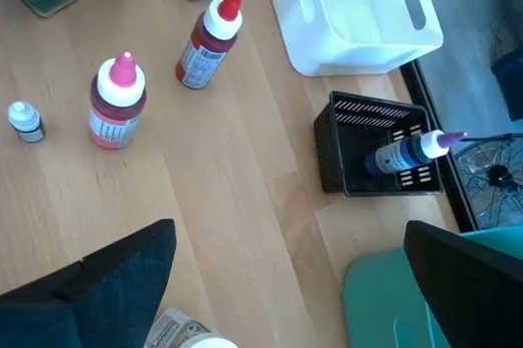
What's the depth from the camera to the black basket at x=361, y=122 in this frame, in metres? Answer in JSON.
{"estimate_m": 0.410}
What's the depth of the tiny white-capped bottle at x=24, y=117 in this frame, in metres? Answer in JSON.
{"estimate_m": 0.222}
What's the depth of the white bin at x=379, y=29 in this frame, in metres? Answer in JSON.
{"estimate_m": 0.481}
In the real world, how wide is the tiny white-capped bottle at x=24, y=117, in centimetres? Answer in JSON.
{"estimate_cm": 1.9}
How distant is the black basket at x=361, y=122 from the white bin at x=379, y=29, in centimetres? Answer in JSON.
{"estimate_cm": 17.2}
